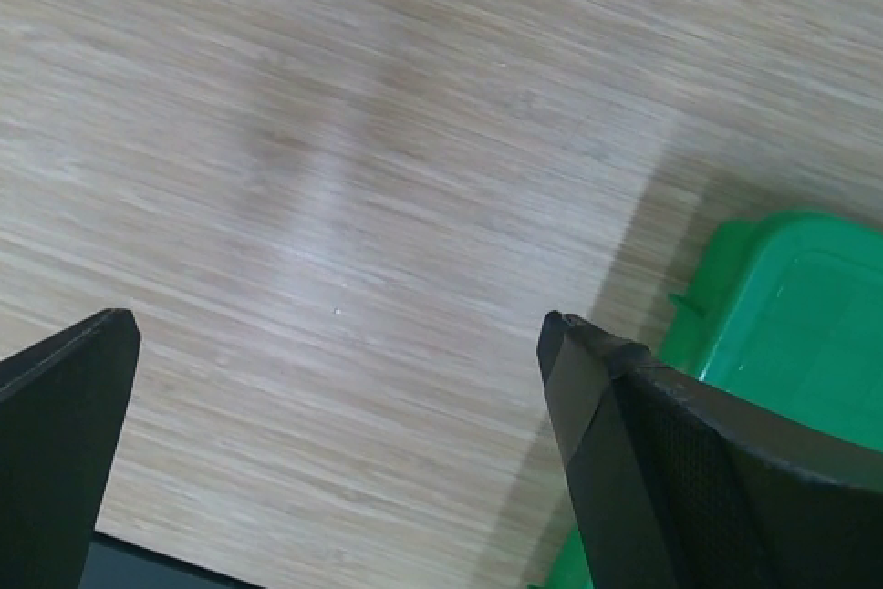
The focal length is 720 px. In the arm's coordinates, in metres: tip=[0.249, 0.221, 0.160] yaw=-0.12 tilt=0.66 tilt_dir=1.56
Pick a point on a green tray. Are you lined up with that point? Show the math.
Green tray: pixel (801, 320)
Spot straight below the gripper: (371, 205)
Offset right in the picture ≈ 0.179 m
Offset up in the picture ≈ -0.044 m
Picture right, in the arm's axes = (cos(yaw), sin(yaw)) = (cos(-0.12), sin(-0.12)) = (0.993, -0.120)
Picture up, in the arm's axes = (-sin(yaw), cos(yaw)) = (0.120, 0.993)
Move = offset right × picture right + offset up × picture up = 0.179 × (0.993, -0.120) + (-0.044) × (0.120, 0.993) = (0.172, -0.065) m
Goal = tip + move = (0.249, 0.221) + (0.172, -0.065) = (0.421, 0.156) m
Distance to move = √(0.172² + (-0.065)²) = 0.184 m
Lined up (within 0.02 m)? 0.184 ≥ 0.02, so no
